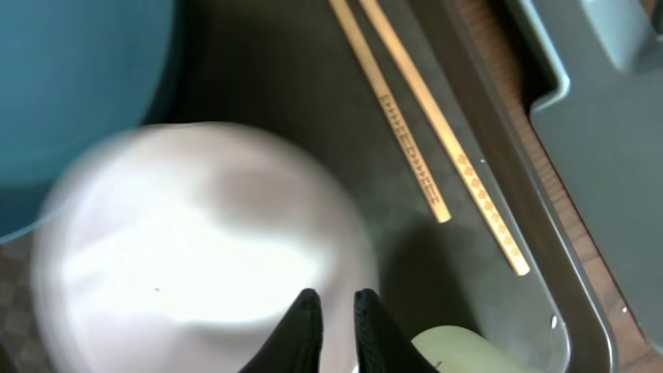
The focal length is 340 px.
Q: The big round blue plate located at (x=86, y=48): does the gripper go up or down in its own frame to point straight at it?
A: Up
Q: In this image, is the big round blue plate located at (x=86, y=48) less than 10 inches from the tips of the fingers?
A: Yes
